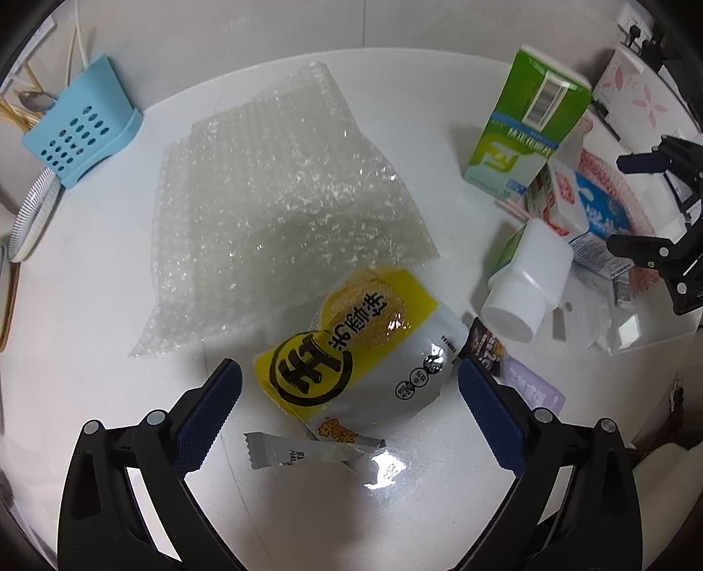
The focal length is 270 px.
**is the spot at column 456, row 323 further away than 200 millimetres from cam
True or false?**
False

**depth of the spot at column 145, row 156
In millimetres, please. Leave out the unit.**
205

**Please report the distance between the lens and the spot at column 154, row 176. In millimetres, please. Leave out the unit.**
194

